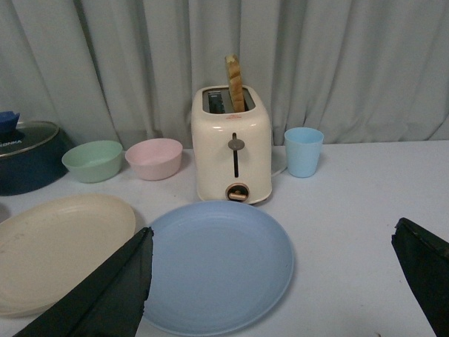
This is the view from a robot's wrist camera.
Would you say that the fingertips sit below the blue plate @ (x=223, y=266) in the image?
No.
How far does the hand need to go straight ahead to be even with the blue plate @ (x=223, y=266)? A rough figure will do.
I'd say 20 cm.
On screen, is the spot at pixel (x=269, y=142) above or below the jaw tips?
The spot at pixel (x=269, y=142) appears above the jaw tips in the picture.
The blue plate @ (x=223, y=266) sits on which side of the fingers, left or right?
The answer is left.
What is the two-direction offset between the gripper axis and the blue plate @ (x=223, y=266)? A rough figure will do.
Move the gripper 3 cm left and 26 cm down.
